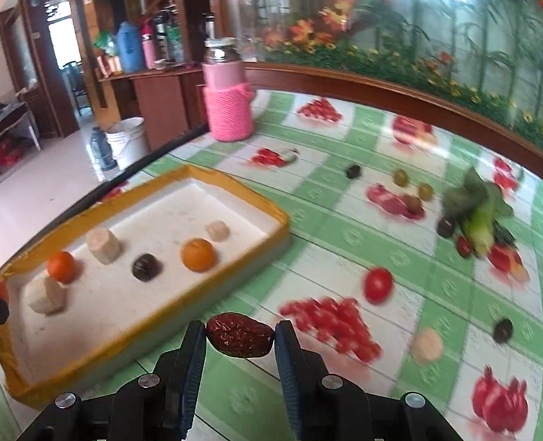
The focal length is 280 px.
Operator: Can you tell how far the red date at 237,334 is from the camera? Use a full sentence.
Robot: The red date at 237,334 has a depth from the camera of 4.3 in.
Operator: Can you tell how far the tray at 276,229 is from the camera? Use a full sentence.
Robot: The tray at 276,229 has a depth from the camera of 9.7 in.
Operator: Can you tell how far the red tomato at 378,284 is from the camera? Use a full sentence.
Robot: The red tomato at 378,284 has a depth from the camera of 8.9 in.
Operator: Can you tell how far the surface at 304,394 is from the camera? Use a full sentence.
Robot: The surface at 304,394 has a depth from the camera of 2.7 in.
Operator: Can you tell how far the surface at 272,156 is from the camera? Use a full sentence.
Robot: The surface at 272,156 has a depth from the camera of 17.2 in.
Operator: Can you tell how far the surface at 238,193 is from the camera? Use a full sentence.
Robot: The surface at 238,193 has a depth from the camera of 12.0 in.
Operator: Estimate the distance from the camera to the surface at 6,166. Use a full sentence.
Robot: The scene depth at the surface at 6,166 is 95.1 in.
